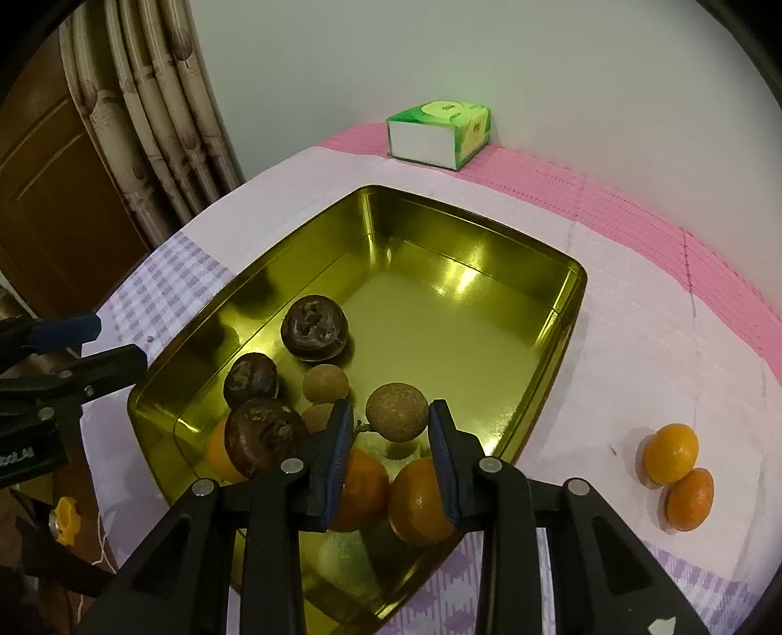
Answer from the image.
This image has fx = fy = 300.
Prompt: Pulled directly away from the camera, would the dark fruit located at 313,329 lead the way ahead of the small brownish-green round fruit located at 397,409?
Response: yes

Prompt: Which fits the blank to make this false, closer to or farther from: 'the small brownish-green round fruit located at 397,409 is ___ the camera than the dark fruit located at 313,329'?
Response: farther from

